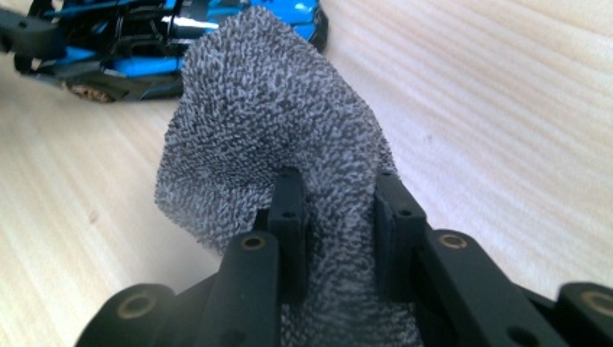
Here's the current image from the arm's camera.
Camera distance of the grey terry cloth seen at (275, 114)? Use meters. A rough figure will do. The depth is 0.09 meters.
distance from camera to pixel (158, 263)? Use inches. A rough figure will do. 6 inches.
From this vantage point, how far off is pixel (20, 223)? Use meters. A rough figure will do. That's 0.17 meters.
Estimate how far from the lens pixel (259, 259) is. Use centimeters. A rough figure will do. It's about 6 centimeters away.
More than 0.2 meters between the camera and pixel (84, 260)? Nope
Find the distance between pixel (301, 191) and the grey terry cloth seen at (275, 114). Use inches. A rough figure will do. Looks like 1 inch.
